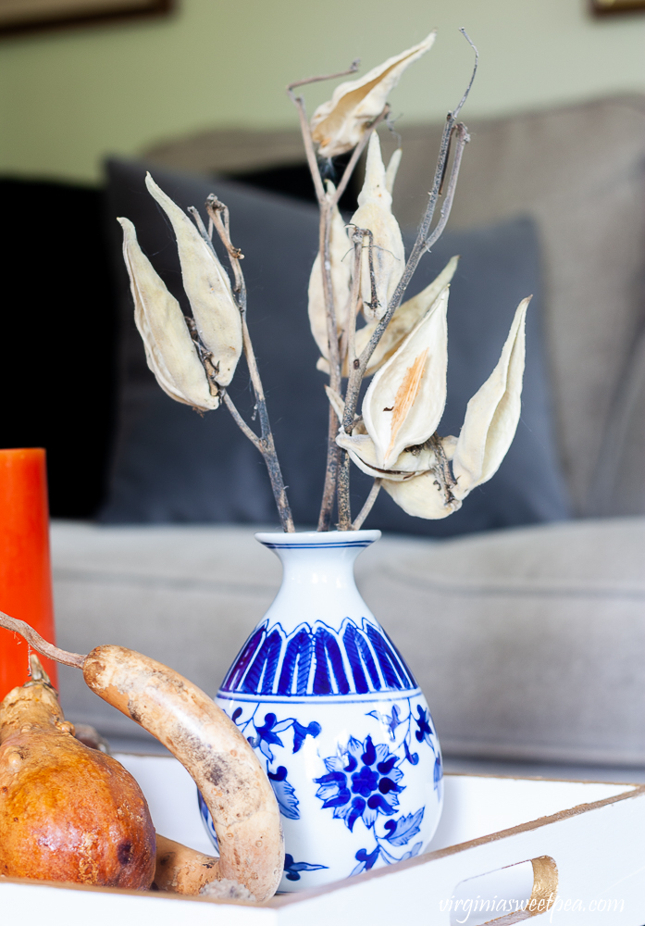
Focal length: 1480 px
The distance from the dried milkweed pod at (204, 289) to the dark gray throw pillow at (293, 386) is 0.715 meters.
Relative to the camera, the dried milkweed pod at (204, 289) sits at a depth of 0.633 meters.
The camera is separated from the dark gray throw pillow by 1.348 meters.
The camera sees the small wooden stick at (254, 369) at a depth of 0.672 meters.
The depth of the point at (639, 246) exceeds that of the dried pod with brown seeds at (360, 103) by 0.842 meters.
The blue and white porcelain vase lies at roughly 0.624 meters from the camera.
